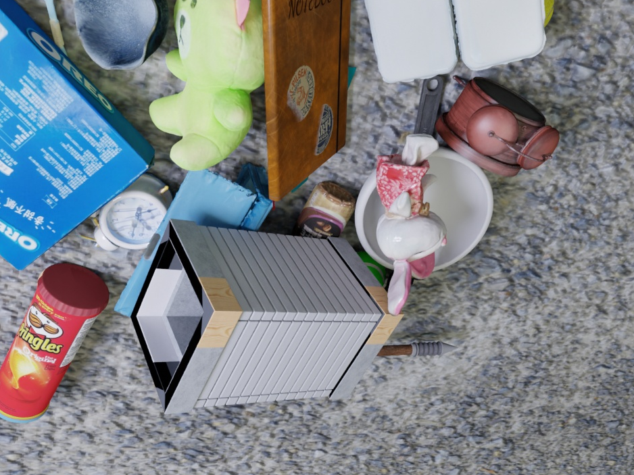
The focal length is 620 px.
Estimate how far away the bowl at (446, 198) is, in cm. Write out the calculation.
Edge pixels: (354, 210), (493, 210)
Actual size ~ 18.0 cm
Apparent size = 493 - 354 = 139 px
Depth = focal length * actual size / apparent size = 620 * 18.0 / 139 = 80.3 cm
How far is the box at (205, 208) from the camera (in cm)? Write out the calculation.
Edge pixels: (114, 308), (272, 201)
Actual size ~ 23.5 cm
Apparent size = sqrt((272 - 114)**2 + (308 - 201)**2) = 191 px
Depth = focal length * actual size / apparent size = 620 * 23.5 / 191 = 76.3 cm
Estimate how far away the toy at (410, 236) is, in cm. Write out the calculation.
Edge pixels: (385, 155), (400, 313)
Actual size ~ 18.4 cm
Apparent size = sqrt((400 - 385)**2 + (313 - 155)**2) = 159 px
Depth = focal length * actual size / apparent size = 620 * 18.4 / 159 = 71.7 cm
